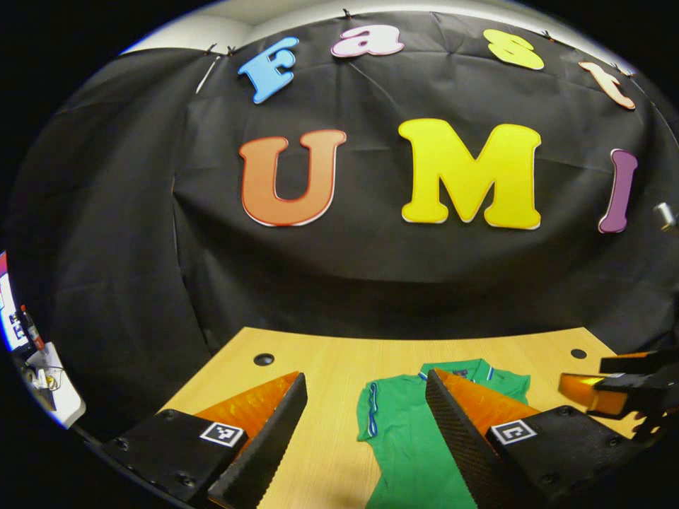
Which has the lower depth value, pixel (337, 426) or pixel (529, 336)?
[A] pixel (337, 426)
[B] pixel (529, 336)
A
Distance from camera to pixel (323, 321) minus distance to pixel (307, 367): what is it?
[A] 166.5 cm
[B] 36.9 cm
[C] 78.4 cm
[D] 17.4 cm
D
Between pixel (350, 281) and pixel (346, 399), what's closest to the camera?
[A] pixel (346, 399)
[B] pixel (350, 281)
A
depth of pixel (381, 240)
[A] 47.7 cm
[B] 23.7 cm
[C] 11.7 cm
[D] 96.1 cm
A
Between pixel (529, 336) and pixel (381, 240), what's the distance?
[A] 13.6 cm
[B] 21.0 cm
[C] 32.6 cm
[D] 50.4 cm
D
